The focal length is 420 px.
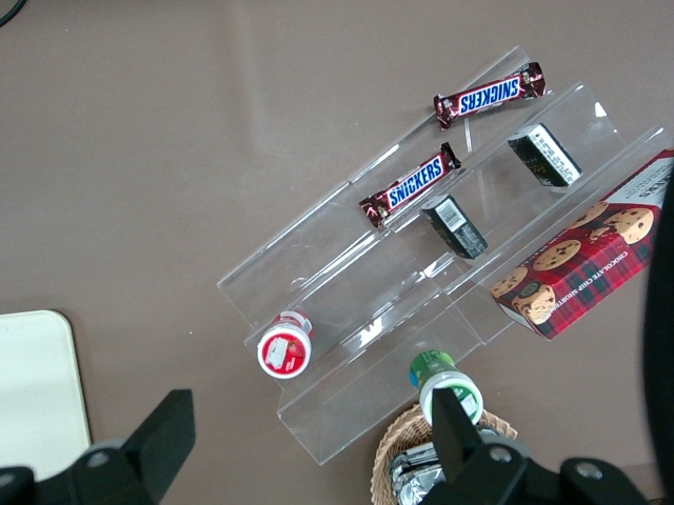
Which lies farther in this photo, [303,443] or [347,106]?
[347,106]

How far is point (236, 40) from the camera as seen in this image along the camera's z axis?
1.817 feet

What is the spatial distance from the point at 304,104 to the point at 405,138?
0.144m

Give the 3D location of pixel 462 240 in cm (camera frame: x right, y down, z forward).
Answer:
(12.3, -0.9, 43.2)

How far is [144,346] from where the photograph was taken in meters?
0.592

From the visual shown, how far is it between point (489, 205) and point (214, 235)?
0.383 m

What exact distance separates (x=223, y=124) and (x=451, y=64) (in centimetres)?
31.6

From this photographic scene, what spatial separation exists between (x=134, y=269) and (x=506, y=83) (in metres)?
0.546

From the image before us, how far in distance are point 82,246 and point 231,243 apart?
20.1cm

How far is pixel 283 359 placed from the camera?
1.416 ft

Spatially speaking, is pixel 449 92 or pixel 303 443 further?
pixel 449 92

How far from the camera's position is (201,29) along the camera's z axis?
55.2 cm

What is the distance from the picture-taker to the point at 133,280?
1.908ft

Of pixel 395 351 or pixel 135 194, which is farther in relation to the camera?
pixel 135 194

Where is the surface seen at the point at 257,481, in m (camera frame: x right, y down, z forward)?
(-0.126, 0.340, 0.615)

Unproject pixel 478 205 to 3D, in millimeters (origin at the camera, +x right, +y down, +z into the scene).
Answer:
(188, -61, 580)

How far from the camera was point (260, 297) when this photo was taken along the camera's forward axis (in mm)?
585

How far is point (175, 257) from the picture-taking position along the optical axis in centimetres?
57.9

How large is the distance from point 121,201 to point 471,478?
59.2 centimetres

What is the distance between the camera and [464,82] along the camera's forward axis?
0.565 meters

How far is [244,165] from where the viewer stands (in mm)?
571
